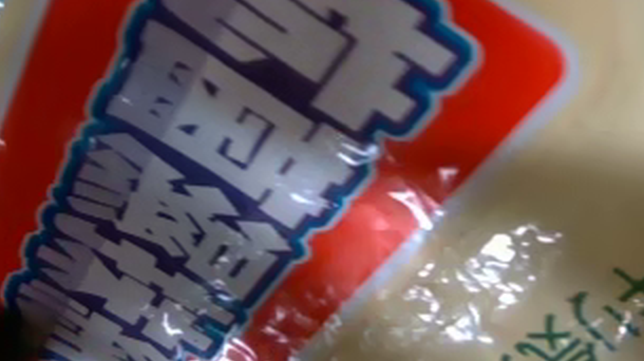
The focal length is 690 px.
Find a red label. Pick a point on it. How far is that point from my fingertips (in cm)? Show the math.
Where the fingertips would meet: pixel (338, 348), depth ≈ 9.5 cm
Red label: pixel (279, 83), depth ≈ 6.6 cm
Ahead = object depth - fingertip depth = 6.6 - 9.5 = -2.9 cm
Right of the fingertips ≈ -0.5 cm
Down from the fingertips ≈ -3.6 cm
Straight-line distance = √(ahead² + right² + down²) = √((-2.9)² + (-0.5)² + (-3.6)²) = 4.6 cm
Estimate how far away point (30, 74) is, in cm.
7.1
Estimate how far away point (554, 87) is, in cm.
6.0
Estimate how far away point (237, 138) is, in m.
0.070
